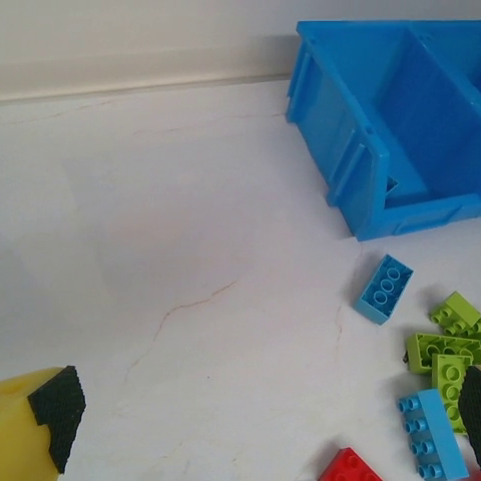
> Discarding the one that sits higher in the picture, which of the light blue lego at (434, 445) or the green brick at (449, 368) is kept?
The light blue lego
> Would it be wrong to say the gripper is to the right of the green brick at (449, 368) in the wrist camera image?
Yes
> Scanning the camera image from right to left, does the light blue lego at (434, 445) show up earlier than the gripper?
Yes
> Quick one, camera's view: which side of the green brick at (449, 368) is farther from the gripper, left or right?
Right
